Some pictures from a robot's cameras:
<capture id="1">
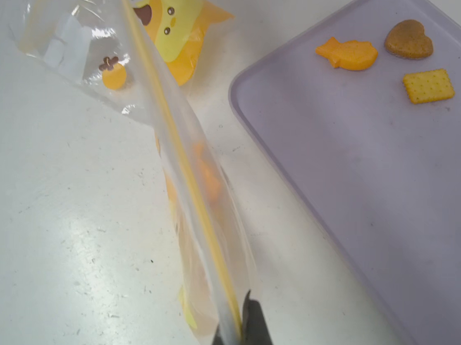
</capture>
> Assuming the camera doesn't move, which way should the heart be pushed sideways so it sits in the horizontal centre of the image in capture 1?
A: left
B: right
A
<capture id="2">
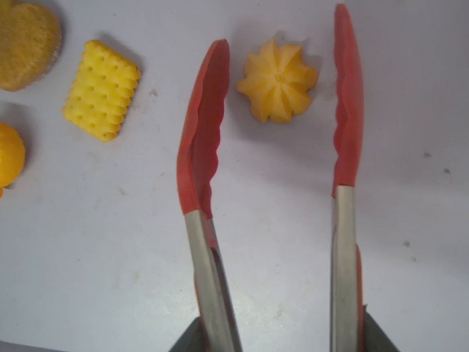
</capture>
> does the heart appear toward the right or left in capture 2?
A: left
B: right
A
